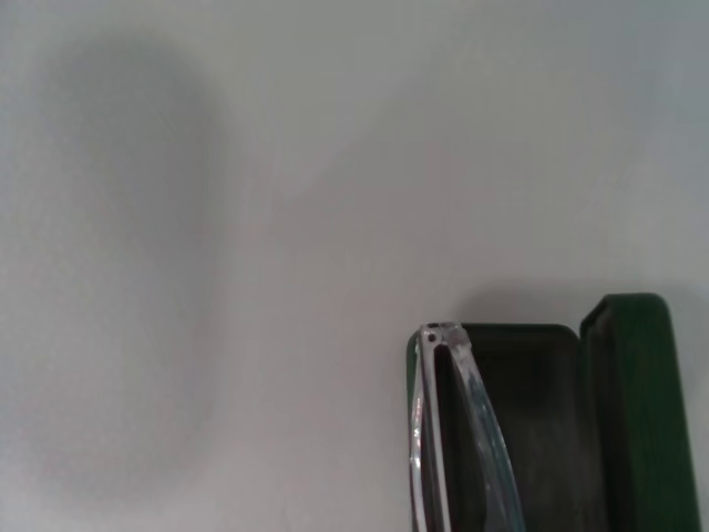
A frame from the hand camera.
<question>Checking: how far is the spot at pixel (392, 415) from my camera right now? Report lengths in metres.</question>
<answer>0.263 metres</answer>
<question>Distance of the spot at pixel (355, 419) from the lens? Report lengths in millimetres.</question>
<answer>261 millimetres</answer>
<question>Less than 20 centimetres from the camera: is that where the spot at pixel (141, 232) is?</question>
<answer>no</answer>
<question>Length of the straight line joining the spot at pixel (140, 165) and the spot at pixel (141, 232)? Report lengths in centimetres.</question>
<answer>2.9 centimetres</answer>
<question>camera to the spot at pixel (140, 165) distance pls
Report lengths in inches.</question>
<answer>10.9 inches</answer>
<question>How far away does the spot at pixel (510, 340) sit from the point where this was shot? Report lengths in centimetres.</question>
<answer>24.6 centimetres</answer>
